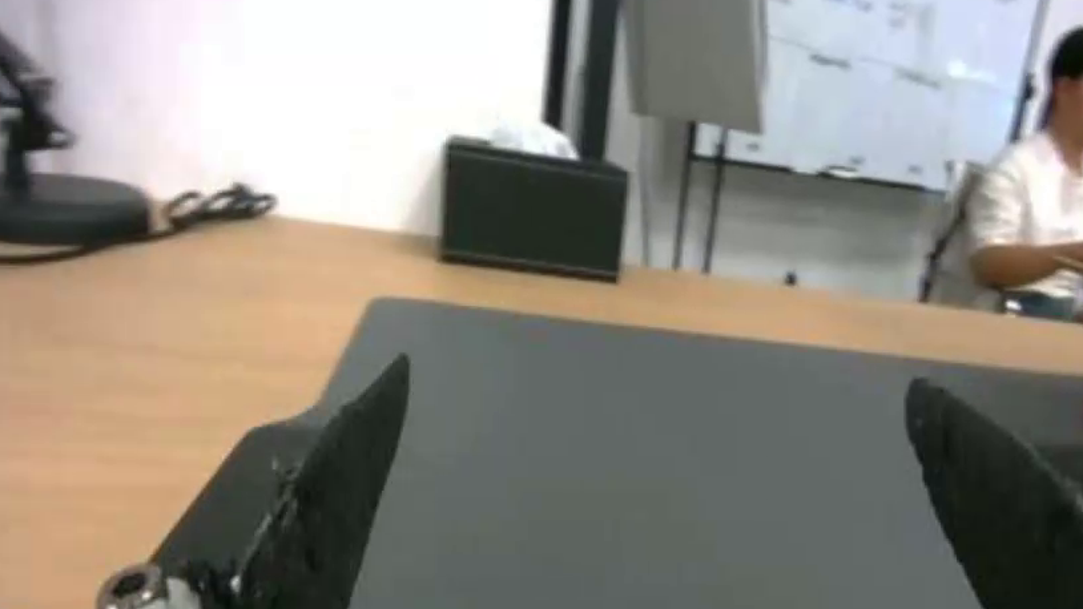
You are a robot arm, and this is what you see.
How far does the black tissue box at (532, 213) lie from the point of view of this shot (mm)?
710 mm
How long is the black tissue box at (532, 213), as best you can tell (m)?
0.199 m
